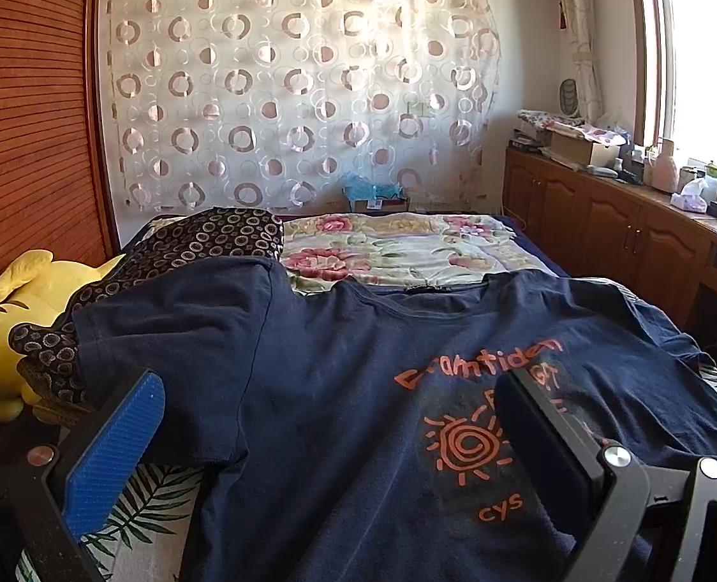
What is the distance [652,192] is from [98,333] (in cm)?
191.5

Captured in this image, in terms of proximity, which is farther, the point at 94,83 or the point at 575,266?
the point at 575,266

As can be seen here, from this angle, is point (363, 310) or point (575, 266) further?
point (575, 266)

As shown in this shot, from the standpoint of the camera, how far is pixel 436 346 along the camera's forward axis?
15.43 inches

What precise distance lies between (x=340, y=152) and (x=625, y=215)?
1.493m

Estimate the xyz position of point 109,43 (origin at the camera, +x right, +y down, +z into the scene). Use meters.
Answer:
(-1.348, -1.350, 1.512)

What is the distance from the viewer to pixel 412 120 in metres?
2.042

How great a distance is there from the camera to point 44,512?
4.5cm

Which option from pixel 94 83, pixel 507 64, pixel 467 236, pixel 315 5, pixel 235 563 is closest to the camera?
pixel 235 563

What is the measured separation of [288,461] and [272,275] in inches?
7.35

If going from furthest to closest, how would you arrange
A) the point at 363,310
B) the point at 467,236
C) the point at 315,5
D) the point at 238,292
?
the point at 315,5 > the point at 467,236 > the point at 363,310 > the point at 238,292

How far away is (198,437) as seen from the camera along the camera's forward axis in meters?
0.223

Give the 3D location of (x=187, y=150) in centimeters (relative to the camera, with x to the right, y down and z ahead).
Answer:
(-92.7, -76.3, 190.0)

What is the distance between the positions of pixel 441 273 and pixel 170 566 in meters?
1.071

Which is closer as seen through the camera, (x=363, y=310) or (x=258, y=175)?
(x=363, y=310)

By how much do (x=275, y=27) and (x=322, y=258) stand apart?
137.9 cm

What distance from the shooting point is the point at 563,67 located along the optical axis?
1.938 m

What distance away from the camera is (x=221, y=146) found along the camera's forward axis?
193.1 centimetres

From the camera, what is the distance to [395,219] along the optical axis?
1555 mm

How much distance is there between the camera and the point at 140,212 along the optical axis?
200.5 centimetres

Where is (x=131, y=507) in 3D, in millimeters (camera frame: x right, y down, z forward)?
(-155, 157, 212)

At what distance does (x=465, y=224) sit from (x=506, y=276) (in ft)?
3.708

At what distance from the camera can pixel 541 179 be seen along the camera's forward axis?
191.7cm
